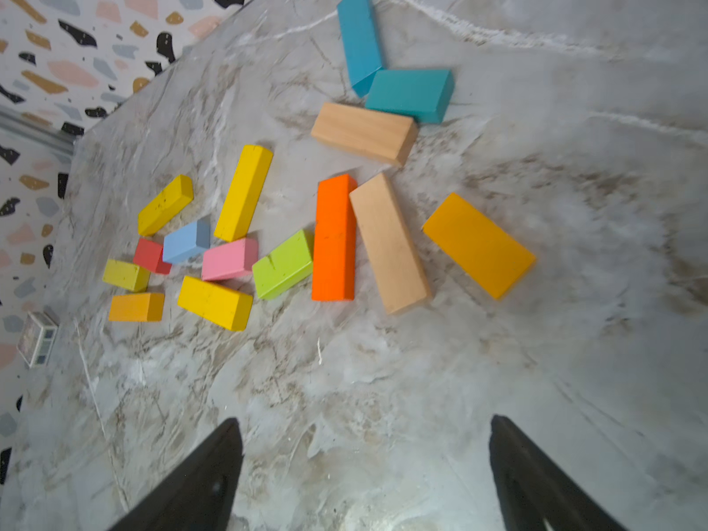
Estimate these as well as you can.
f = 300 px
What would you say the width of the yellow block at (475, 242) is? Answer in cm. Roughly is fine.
3 cm.

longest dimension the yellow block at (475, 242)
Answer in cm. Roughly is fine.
6 cm.

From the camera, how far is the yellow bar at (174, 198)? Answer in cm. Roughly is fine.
34 cm.

